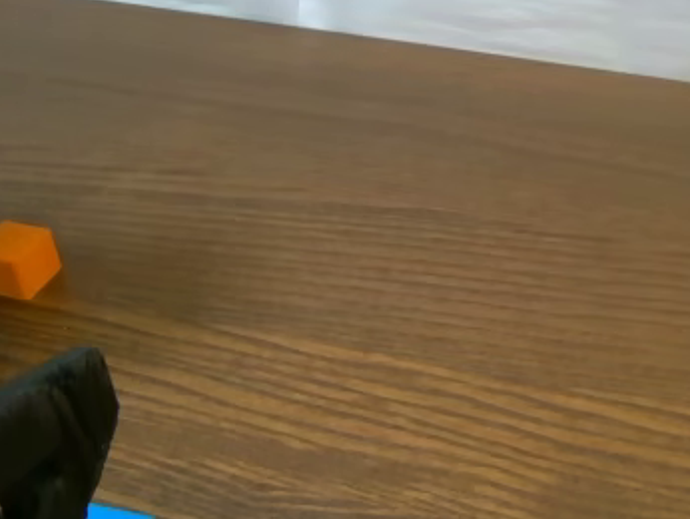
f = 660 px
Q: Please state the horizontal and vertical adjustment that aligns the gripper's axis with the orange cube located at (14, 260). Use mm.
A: Move the gripper 203 millimetres left and 107 millimetres down.
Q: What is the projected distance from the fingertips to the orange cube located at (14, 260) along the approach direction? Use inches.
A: 7.2 inches from the fingertips.
